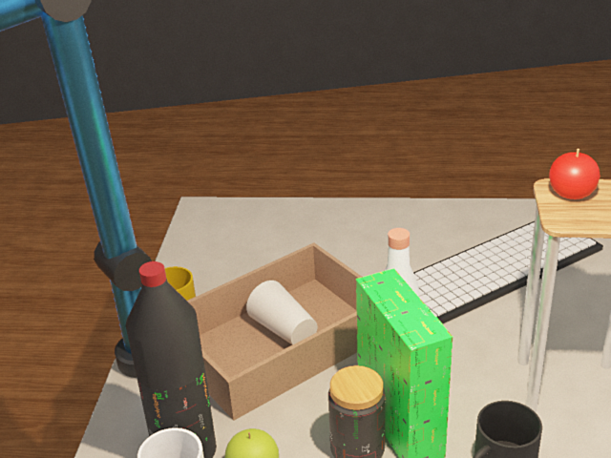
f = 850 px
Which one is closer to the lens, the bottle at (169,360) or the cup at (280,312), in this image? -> The bottle.
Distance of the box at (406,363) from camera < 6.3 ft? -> Yes.
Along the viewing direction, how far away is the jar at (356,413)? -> About 3.5 ft.
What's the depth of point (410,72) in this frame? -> About 12.0 ft.
